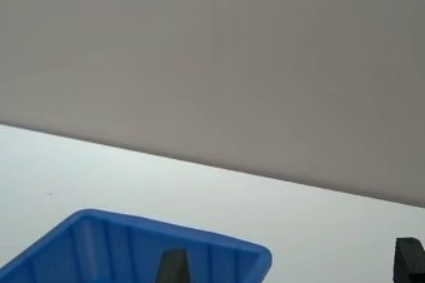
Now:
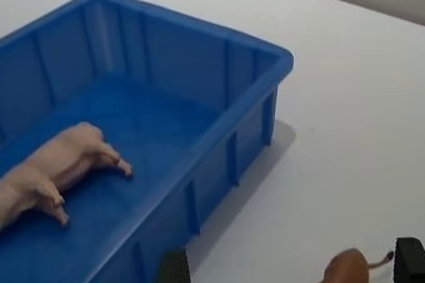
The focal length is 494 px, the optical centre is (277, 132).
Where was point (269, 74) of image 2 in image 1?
[252, 274]
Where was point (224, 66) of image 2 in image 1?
[208, 267]
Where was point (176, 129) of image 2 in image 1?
out of view
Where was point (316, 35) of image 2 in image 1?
[282, 219]
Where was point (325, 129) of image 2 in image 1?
out of view
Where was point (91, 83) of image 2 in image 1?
out of view
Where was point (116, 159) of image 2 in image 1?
out of view
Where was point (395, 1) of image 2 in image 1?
[346, 179]
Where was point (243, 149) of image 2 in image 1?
out of view
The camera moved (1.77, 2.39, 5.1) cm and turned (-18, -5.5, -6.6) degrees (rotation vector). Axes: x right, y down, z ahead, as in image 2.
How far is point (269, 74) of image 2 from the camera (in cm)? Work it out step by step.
Match in image 1: (252, 274)
Lens distortion: small
Without the rotation = (252, 274) rotated by (18, 5.5, 6.6) degrees = (293, 114)
Shift in y = 114 - 74 = 40 px
Pixels from centre = 114 - 132 = -18 px
Depth = (focal length × move down - pixels from centre × move ahead) / shift = (494 × 2.39 - (-18) × 5.1) / 40 = (1180.66 - (-91.8)) / 40 = 1272.46 / 40 = 31.8 cm
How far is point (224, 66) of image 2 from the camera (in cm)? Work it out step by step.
Match in image 1: (208, 267)
Lens distortion: small
Without the rotation = (208, 267) rotated by (18, 5.5, 6.6) degrees = (252, 103)
Shift in y = 103 - 66 = 37 px
Pixels from centre = 103 - 132 = -29 px
Depth = (focal length × move down - pixels from centre × move ahead) / shift = (494 × 2.39 - (-29) × 5.1) / 37 = (1180.66 - (-147.9)) / 37 = 1328.56 / 37 = 35.9 cm
